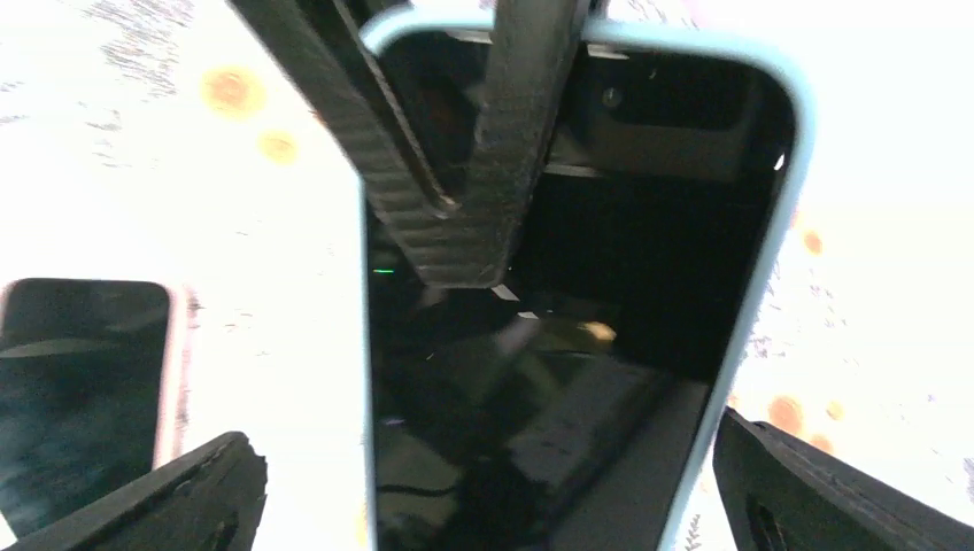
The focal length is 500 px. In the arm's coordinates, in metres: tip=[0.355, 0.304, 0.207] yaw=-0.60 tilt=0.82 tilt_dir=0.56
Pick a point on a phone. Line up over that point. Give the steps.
Phone: at (92, 332)
Where the gripper would land: (474, 452)
Offset right in the image ≈ -0.131 m
Offset up in the image ≈ 0.048 m
Image right, in the arm's axes = (cos(yaw), sin(yaw)) = (cos(-0.60), sin(-0.60)) = (0.825, -0.565)
Image up, in the arm's axes = (-sin(yaw), cos(yaw)) = (0.565, 0.825)
Move = offset right × image right + offset up × image up = -0.131 × (0.825, -0.565) + 0.048 × (0.565, 0.825) = (-0.081, 0.114) m
Target = tip + move = (0.355, 0.304) + (-0.081, 0.114) = (0.274, 0.418) m
Length of the move = √((-0.081)² + 0.114²) = 0.140 m
Lined up to begin with (within 0.02 m)? 0.140 ≥ 0.02, so no
